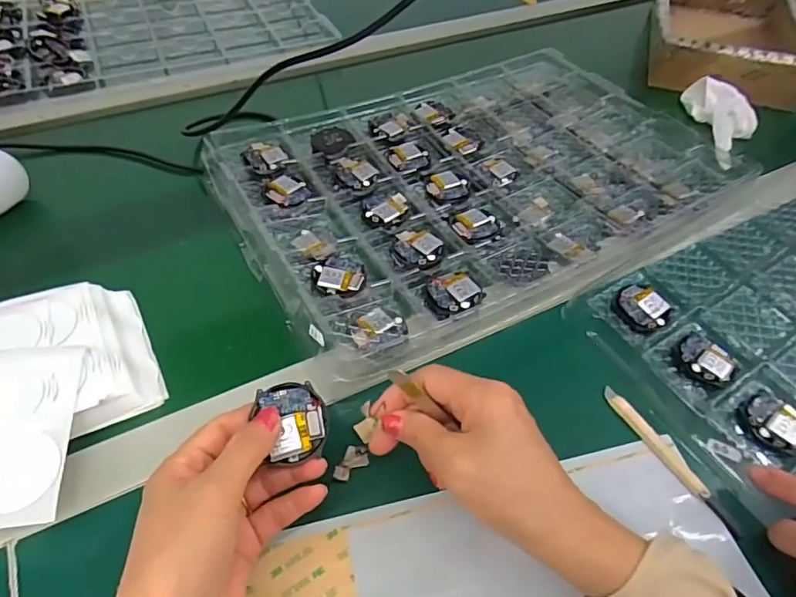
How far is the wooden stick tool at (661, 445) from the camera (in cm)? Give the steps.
Edges: (604, 388), (708, 498)
True size parallel to the image plane ≈ 10.1 cm
Apparent size = √((708 − 604)² + (498 − 388)²) = 151 px
Focal length ≈ 530 px
Distance from the camera = focal length × true size / apparent size = 530 × 10.1 / 151 = 35.5 cm
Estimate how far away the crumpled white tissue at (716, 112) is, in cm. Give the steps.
Edges: (683, 91), (729, 168)
True size parallel to the image plane ≈ 10.0 cm
Apparent size = √((729 − 683)² + (168 − 91)²) = 90 px
Distance from the camera = focal length × true size / apparent size = 530 × 10.0 / 90 = 58.9 cm
